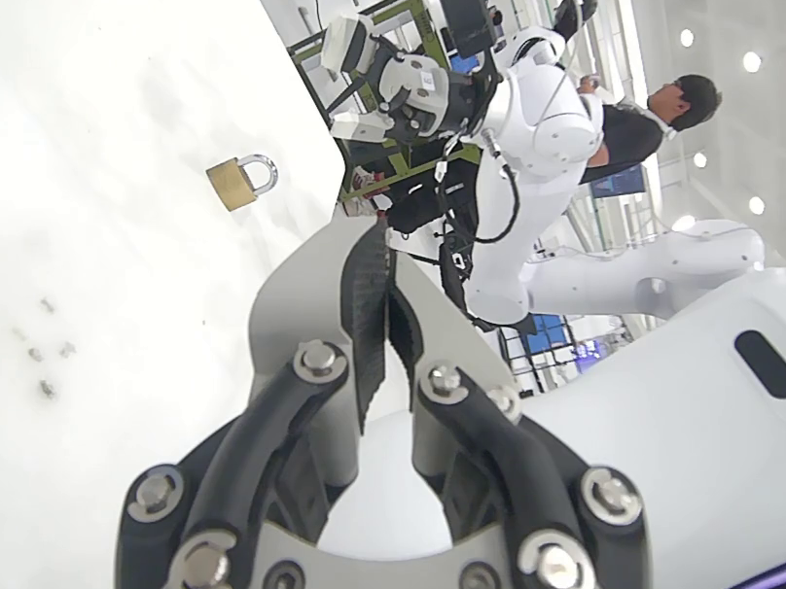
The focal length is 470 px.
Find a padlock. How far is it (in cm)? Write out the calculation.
Position in the image: (240, 184)
Opposite edges: (236, 157), (254, 201)
Size in the image = √((254 - 236)² + (201 - 157)²) = 48 px
Physical size ≈ 4.4 cm
Depth = focal length · physical size / size in the image = 470 · 4.4 / 48 = 43.1 cm
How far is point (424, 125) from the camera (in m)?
0.426
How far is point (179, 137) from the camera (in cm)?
41.2
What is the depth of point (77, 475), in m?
0.235
